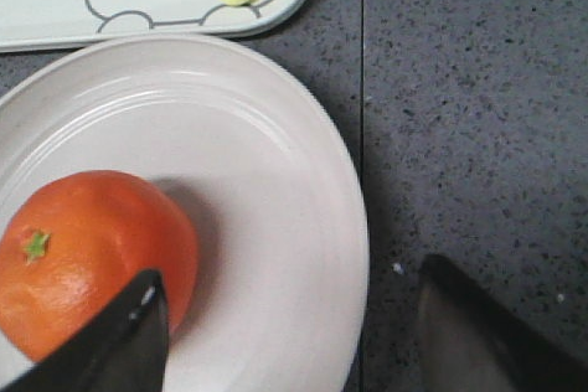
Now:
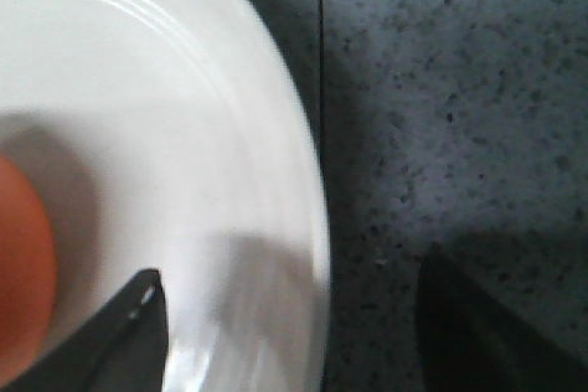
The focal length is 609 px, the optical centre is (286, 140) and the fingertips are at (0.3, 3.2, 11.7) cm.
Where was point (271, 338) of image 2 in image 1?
[331, 309]
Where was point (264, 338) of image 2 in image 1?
[327, 309]
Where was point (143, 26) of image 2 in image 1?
[253, 127]
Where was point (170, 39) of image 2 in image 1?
[271, 134]
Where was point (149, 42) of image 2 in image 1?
[257, 137]
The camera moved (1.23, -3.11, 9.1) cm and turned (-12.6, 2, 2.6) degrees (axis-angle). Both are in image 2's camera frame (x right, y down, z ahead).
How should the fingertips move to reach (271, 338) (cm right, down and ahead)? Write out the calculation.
Match in image 1: (331, 309)
Lens distortion: small
Corrected for the turn = (331, 309) rotated by (12.6, -2, -2.6) degrees = (313, 169)
Disparity in y = 169 - 338 = -169 px
Pixels from centre = 169 - 140 = 29 px
Depth = (focal length × move down - pixels from centre × move ahead) / disparity = (609 × (-3.11) - 29 × 9.1) / (-169) = (-1893.99 - 263.9) / (-169) = -2157.89 / (-169) = 12.8 cm
Right of the camera = (x - centre x) × depth / focal length = (271 - 286) × 12.8 / 609 = -0.3 cm
Down from the camera = (y - centre y) × depth / focal length = (338 - 140) × 12.8 / 609 = 4.2 cm
From the fingertips = (right, down, depth) - fingertips = (-0.3, 4.2, 12.8) - (0.3, 3.2, 11.7) = (-0.6, 1.0, 1.1) cm
Between the fingers? maybe
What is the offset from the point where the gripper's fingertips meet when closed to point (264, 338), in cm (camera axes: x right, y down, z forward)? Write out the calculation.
Match in image 1: (327, 309)
Lens distortion: small
Corrected for the turn = (327, 309) rotated by (12.6, -2, -2.6) degrees = (309, 169)
Disparity in y = 169 - 338 = -169 px
Pixels from centre = 169 - 140 = 29 px
Depth = (focal length × move down - pixels from centre × move ahead) / disparity = (609 × (-3.11) - 29 × 9.1) / (-169) = (-1893.99 - 263.9) / (-169) = -2157.89 / (-169) = 12.8 cm
Right of the camera = (x - centre x) × depth / focal length = (264 - 286) × 12.8 / 609 = -0.5 cm
Down from the camera = (y - centre y) × depth / focal length = (338 - 140) × 12.8 / 609 = 4.2 cm
From the fingertips = (right, down, depth) - fingertips = (-0.5, 4.2, 12.8) - (0.3, 3.2, 11.7) = (-0.8, 1.0, 1.1) cm
Between the fingers? maybe
